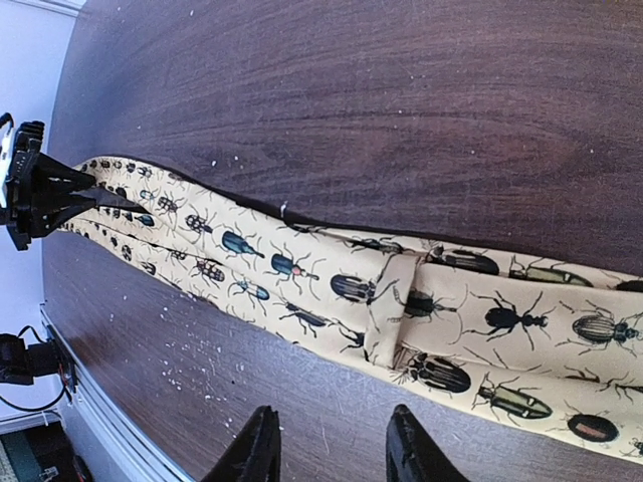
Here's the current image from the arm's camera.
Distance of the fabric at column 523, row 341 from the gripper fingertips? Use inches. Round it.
3

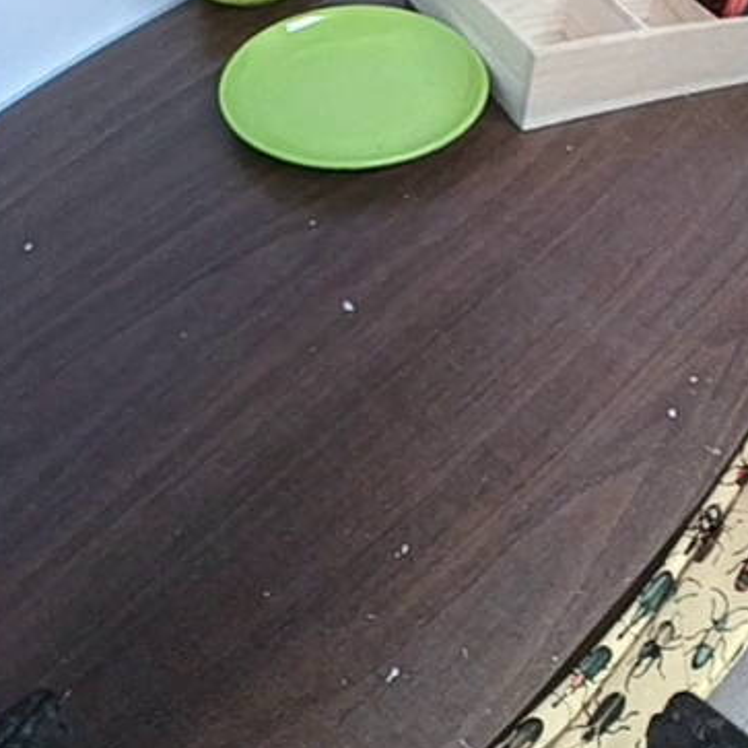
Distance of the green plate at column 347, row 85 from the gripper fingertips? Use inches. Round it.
14

